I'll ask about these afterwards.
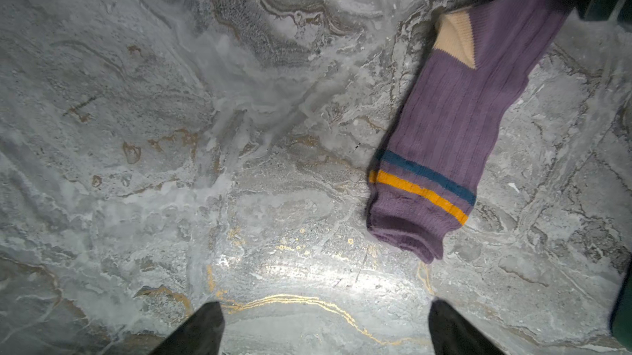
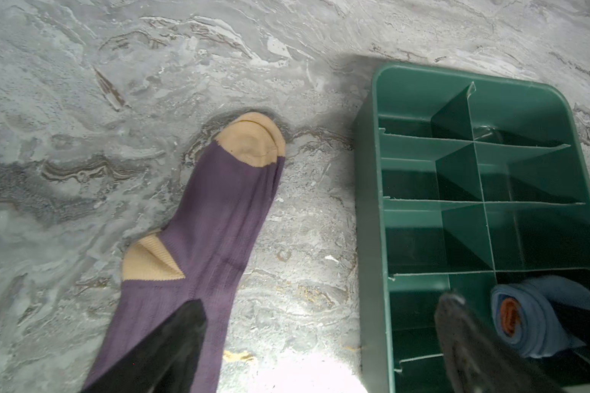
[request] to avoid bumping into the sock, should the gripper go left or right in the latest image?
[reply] Right
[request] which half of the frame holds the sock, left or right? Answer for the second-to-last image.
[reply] Right
